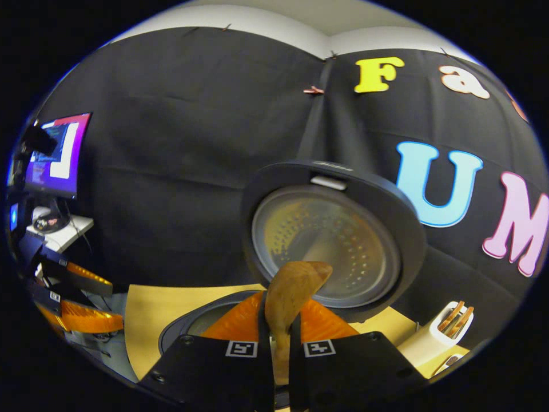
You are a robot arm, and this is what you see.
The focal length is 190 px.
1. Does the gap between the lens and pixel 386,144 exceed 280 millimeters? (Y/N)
Y
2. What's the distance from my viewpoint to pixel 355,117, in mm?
Looks like 704 millimeters.
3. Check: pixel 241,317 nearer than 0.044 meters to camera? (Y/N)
N
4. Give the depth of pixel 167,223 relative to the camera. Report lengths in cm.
Depth: 70.5 centimeters.
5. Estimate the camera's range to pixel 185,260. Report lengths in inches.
30.9 inches.
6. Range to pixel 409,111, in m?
It's about 0.495 meters away.
